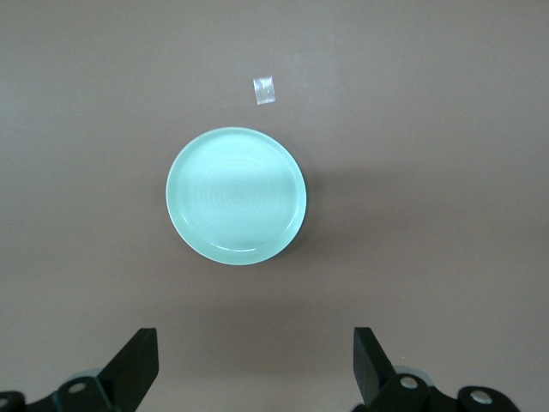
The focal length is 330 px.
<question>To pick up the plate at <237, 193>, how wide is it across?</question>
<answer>18.3 centimetres.</answer>
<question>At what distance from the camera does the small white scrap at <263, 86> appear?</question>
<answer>41.4 centimetres.</answer>
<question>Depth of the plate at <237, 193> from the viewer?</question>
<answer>44.8 centimetres.</answer>
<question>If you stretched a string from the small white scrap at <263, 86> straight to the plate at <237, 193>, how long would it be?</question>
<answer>14.1 centimetres.</answer>
